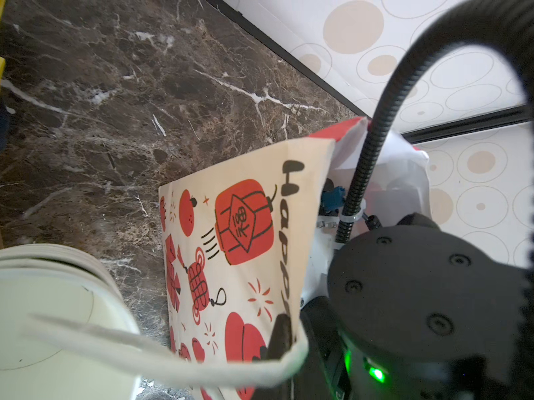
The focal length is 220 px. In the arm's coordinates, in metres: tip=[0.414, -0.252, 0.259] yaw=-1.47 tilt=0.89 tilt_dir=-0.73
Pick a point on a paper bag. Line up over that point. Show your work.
Paper bag: at (235, 250)
Where the gripper would land: (220, 290)
Gap right in the image: about 0.000 m
Gap up in the image: about 0.025 m
Image right, in the arm's axes = (cos(yaw), sin(yaw)) = (cos(-1.47), sin(-1.47)) = (0.101, -0.995)
Image up, in the arm's axes = (-sin(yaw), cos(yaw)) = (0.995, 0.101)
Move = gap right * image right + gap up * image up = 0.000 * (0.101, -0.995) + 0.025 * (0.995, 0.101) = (0.025, 0.003) m
Goal = tip + move = (0.414, -0.252) + (0.025, 0.003) = (0.439, -0.249) m
Distance to move = sqrt(0.025^2 + 0.003^2) = 0.025 m
Lined up before moving (within 0.02 m)? 0.025 >= 0.02, so no
